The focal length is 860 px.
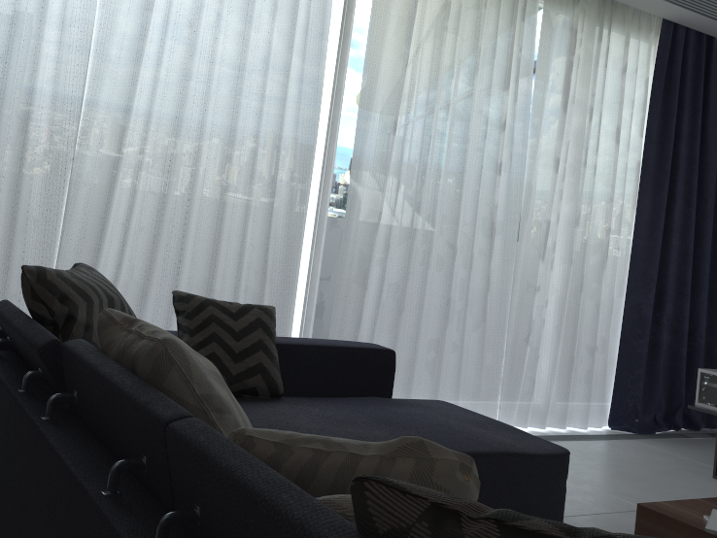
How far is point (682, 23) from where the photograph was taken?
5213mm

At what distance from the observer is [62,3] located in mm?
3476

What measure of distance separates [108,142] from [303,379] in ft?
4.27

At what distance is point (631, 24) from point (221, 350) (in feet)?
11.1

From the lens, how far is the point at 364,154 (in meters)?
4.23

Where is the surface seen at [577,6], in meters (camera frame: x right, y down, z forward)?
(1.28, -1.52, 4.82)

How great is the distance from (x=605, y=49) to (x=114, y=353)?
394 cm

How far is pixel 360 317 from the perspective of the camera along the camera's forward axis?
426 cm

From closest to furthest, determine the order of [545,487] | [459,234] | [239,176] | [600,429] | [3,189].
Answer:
[545,487], [3,189], [239,176], [459,234], [600,429]

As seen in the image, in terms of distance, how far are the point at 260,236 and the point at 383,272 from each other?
0.67m

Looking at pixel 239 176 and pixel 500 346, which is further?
pixel 500 346

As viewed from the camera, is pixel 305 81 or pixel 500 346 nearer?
pixel 305 81

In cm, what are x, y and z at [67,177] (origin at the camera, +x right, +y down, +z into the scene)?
(-120, -38, 358)

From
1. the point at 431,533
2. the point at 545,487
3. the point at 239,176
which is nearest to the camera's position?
the point at 431,533

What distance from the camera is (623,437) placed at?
16.7 feet

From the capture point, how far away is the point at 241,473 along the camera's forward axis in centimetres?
121

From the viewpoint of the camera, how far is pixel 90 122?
360 cm

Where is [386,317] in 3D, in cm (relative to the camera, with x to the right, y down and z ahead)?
(14, 24, 440)

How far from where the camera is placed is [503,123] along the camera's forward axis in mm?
4593

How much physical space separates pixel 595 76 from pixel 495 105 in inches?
29.3

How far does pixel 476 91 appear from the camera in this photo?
15.1 feet

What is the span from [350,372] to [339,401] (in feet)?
0.88

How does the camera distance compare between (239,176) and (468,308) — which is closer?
(239,176)
